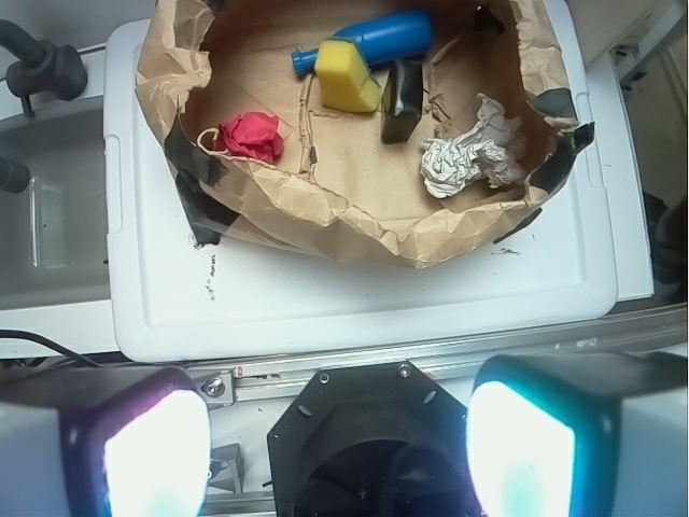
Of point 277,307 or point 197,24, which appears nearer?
point 197,24

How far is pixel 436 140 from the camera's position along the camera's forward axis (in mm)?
267

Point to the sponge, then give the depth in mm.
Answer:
(346, 78), 243 mm

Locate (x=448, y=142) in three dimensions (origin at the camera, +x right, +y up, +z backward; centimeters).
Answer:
(9.0, 9.0, -26.2)

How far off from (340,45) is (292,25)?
0.076m

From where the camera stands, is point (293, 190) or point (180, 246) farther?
point (180, 246)

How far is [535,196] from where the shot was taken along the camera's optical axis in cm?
18.2

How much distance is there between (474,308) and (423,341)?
47mm

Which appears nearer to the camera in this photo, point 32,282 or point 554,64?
point 554,64

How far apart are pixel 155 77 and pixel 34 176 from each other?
189mm

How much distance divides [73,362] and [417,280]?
0.923 feet

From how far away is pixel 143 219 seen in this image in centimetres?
27.8

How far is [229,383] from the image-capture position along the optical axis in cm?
26.8

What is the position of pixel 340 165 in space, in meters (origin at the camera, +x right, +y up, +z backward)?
(0.011, 0.079, -0.283)

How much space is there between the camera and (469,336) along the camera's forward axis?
27.0 cm

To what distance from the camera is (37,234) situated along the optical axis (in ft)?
0.935

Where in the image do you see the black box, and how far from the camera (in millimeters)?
(403, 100), 240 millimeters

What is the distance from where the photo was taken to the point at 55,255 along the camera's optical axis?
0.283m

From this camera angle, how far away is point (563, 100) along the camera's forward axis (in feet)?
0.564
